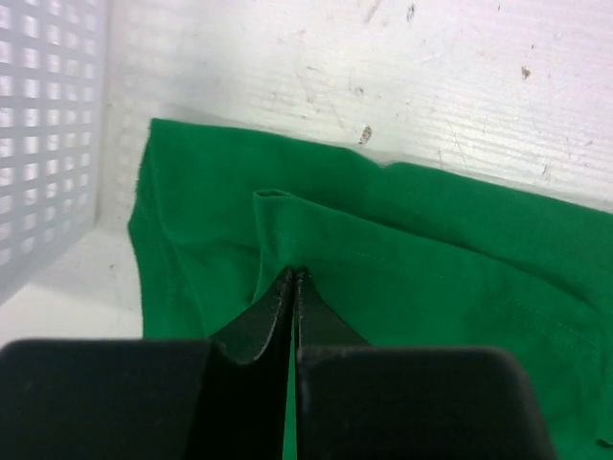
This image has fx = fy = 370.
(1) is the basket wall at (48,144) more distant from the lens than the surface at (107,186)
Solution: no
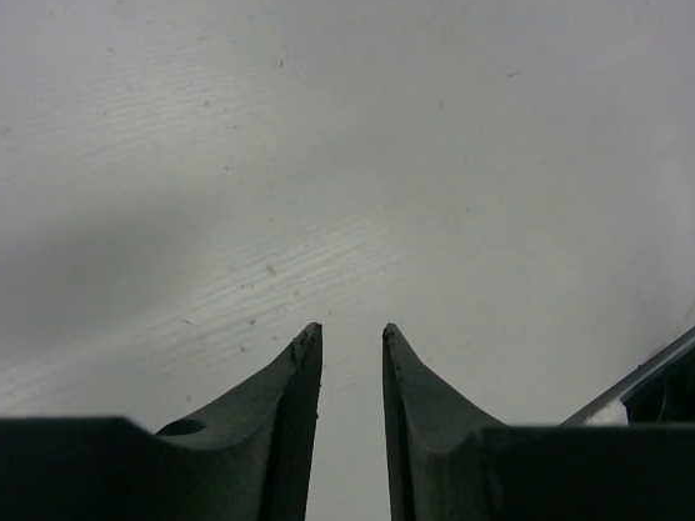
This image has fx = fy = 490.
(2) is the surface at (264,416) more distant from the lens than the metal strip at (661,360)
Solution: no
